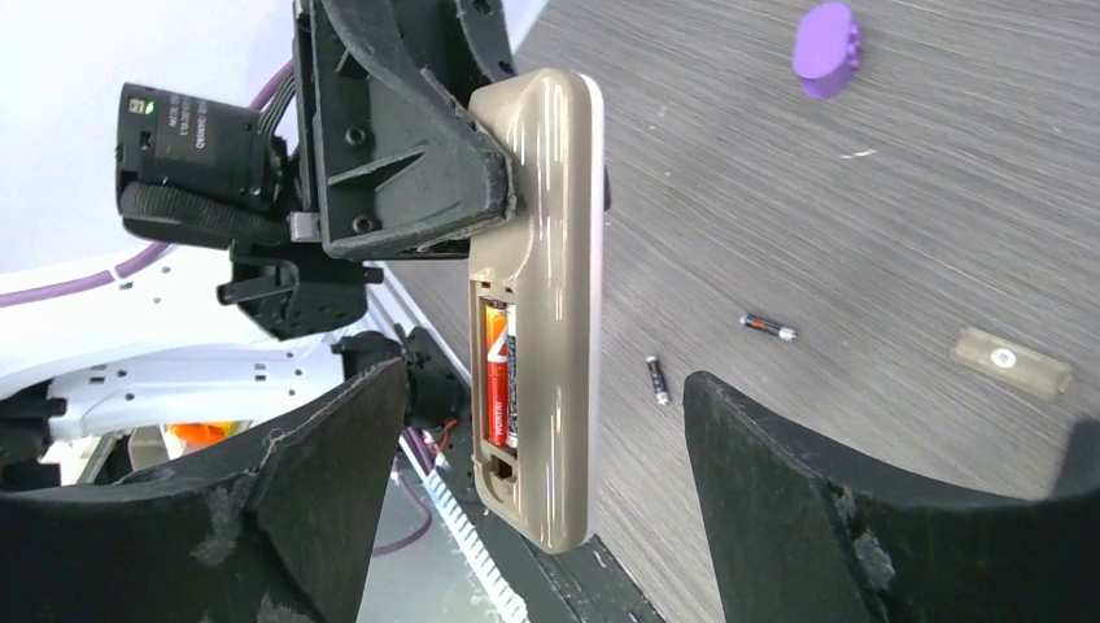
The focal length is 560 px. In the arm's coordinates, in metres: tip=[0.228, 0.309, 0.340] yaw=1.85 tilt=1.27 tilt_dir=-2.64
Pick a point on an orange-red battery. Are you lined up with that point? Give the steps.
Orange-red battery: pixel (496, 379)
Spot straight below the gripper: (541, 376)
Error right in the picture ≈ -0.019 m
Error up in the picture ≈ 0.002 m
Picture right, in the arm's axes = (cos(yaw), sin(yaw)) = (cos(1.85), sin(1.85)) = (-0.276, 0.961)
Picture up, in the arm's axes = (-sin(yaw), cos(yaw)) = (-0.961, -0.276)
Move = error right · picture right + error up · picture up = -0.019 · (-0.276, 0.961) + 0.002 · (-0.961, -0.276) = (0.003, -0.019) m
Goal = tip + move = (0.228, 0.309) + (0.003, -0.019) = (0.231, 0.290) m
Length of the move = √(0.003² + (-0.019)²) = 0.019 m
Lined up (within 0.02 m)? 0.019 < 0.02, so yes
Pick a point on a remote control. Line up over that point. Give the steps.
Remote control: pixel (551, 261)
Spot straight below the gripper: (541, 376)
Error right in the picture ≈ 0.013 m
Error up in the picture ≈ 0.025 m
Picture right, in the arm's axes = (cos(yaw), sin(yaw)) = (cos(1.85), sin(1.85)) = (-0.276, 0.961)
Picture up, in the arm's axes = (-sin(yaw), cos(yaw)) = (-0.961, -0.276)
Move = error right · picture right + error up · picture up = 0.013 · (-0.276, 0.961) + 0.025 · (-0.961, -0.276) = (-0.028, 0.006) m
Goal = tip + move = (0.228, 0.309) + (-0.028, 0.006) = (0.200, 0.315) m
Length of the move = √((-0.028)² + 0.006²) = 0.029 m
Lined up to begin with (within 0.02 m)? 0.029 ≥ 0.02, so no
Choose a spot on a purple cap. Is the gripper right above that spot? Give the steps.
Purple cap: pixel (826, 31)
Spot straight below the gripper: (541, 376)
Error right in the picture ≈ 0.061 m
Error up in the picture ≈ 0.309 m
Picture right, in the arm's axes = (cos(yaw), sin(yaw)) = (cos(1.85), sin(1.85)) = (-0.276, 0.961)
Picture up, in the arm's axes = (-sin(yaw), cos(yaw)) = (-0.961, -0.276)
Move = error right · picture right + error up · picture up = 0.061 · (-0.276, 0.961) + 0.309 · (-0.961, -0.276) = (-0.314, -0.027) m
Goal = tip + move = (0.228, 0.309) + (-0.314, -0.027) = (-0.086, 0.282) m
Length of the move = √((-0.314)² + (-0.027)²) = 0.315 m
Lined up (within 0.02 m)? 0.315 ≥ 0.02, so no
